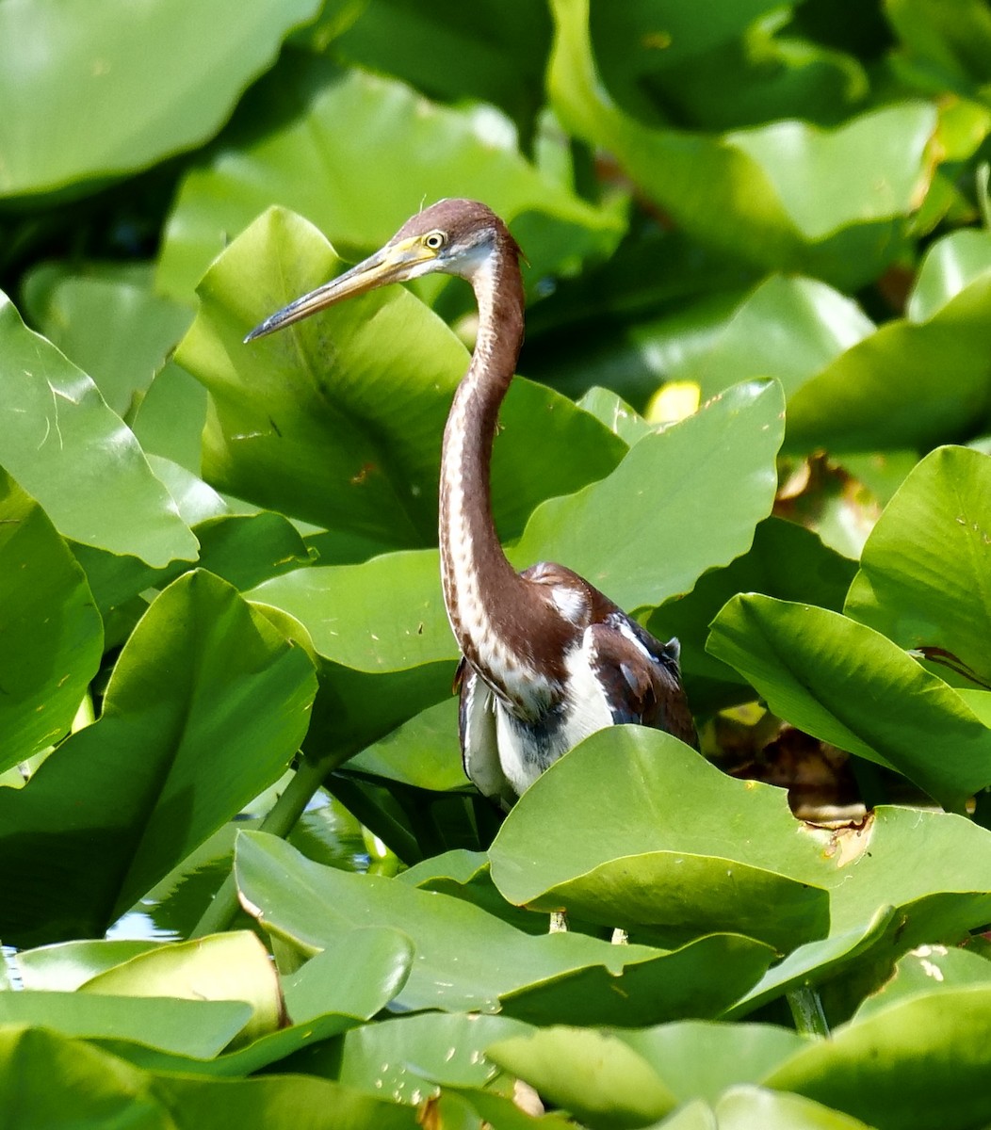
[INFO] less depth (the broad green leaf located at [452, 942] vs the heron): The broad green leaf
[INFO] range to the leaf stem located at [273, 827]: 4.5 feet
